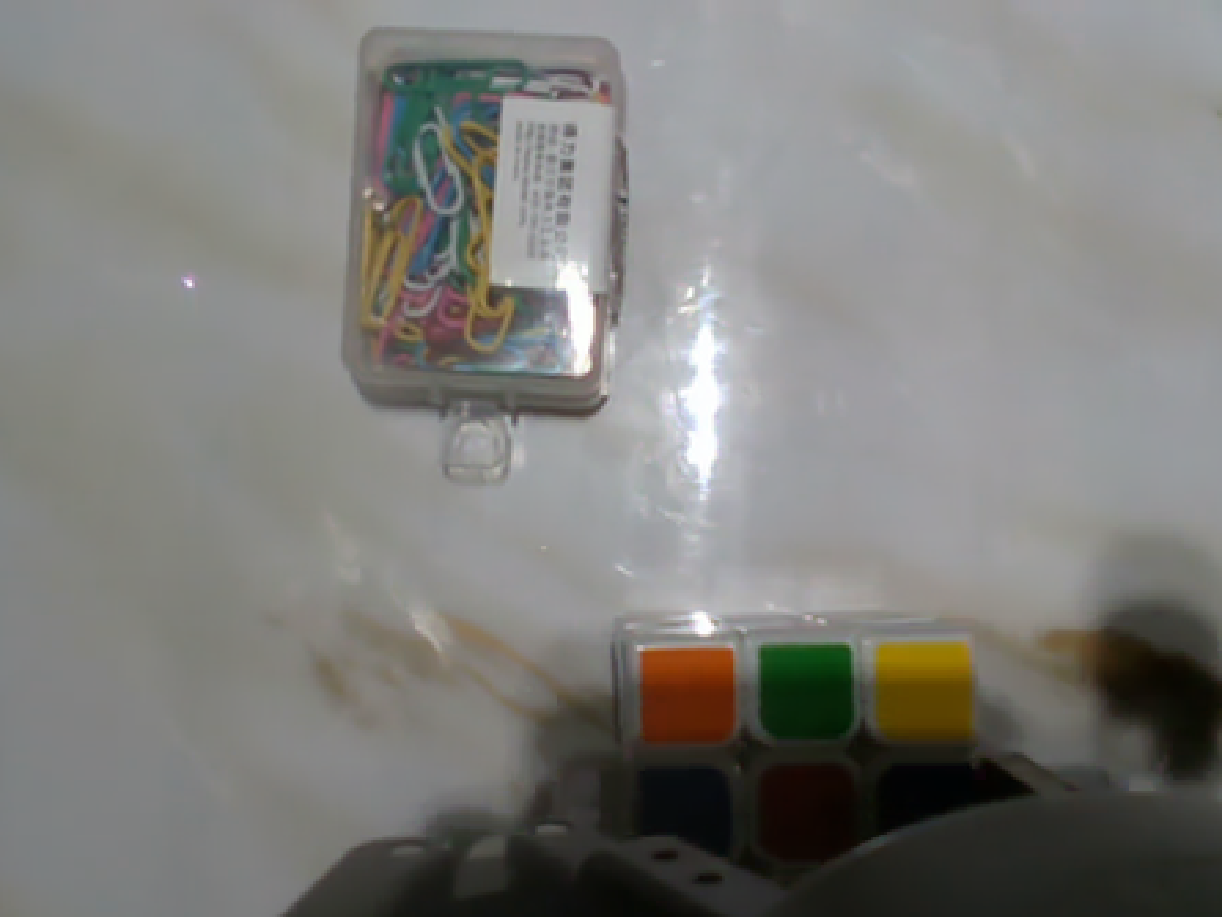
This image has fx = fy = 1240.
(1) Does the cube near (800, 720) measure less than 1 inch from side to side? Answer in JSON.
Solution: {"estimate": true}
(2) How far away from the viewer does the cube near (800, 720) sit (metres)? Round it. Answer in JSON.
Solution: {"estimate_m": 0.18}
